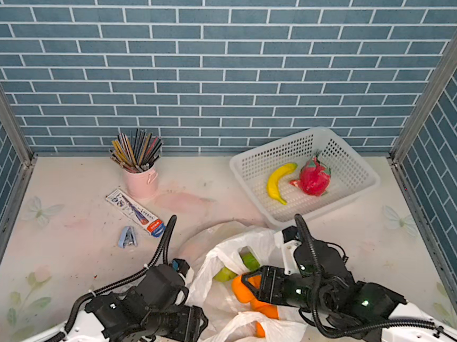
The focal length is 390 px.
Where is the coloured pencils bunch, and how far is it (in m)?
(138, 150), 1.074 m
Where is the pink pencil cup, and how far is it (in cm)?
(142, 186), 109.1 cm
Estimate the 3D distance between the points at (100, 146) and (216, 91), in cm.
42.1
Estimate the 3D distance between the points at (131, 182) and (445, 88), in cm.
88.4
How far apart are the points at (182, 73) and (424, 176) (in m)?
0.761
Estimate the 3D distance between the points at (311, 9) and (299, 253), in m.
0.603
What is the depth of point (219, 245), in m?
0.812
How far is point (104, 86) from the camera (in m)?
1.083
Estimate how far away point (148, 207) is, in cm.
110.4
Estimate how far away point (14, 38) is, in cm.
96.7
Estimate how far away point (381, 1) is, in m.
0.904
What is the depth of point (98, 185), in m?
1.164
